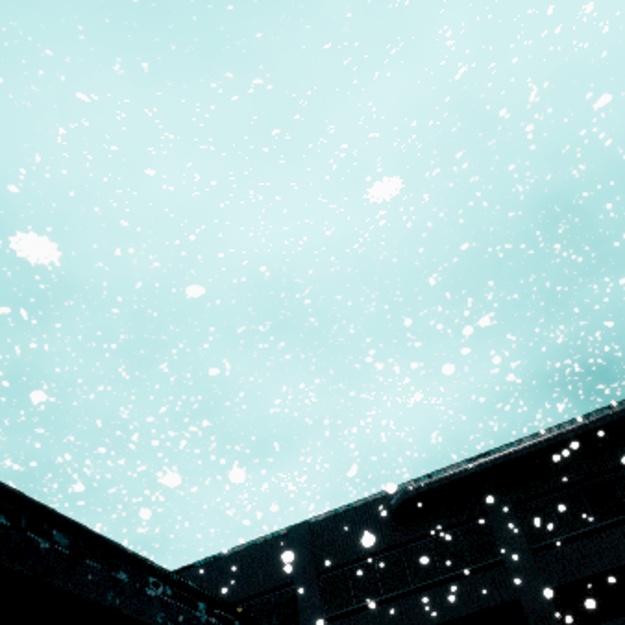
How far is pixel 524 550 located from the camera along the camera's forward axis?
63.7 ft

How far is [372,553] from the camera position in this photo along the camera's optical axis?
72.0 ft

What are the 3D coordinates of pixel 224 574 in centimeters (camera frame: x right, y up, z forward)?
(-376, -1129, 2424)

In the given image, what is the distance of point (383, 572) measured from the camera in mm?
21392

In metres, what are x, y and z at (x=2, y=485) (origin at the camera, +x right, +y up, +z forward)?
(-0.88, -0.50, 1.66)

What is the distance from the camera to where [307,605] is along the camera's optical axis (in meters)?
21.5

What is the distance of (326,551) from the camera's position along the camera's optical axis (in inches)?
900

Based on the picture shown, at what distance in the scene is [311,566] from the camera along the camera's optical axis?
885 inches

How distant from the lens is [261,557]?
2398 cm

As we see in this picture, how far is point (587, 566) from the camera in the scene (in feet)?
60.3

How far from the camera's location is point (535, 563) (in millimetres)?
18965

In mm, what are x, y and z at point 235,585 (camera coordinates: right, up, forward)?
(-3214, -11514, 23639)
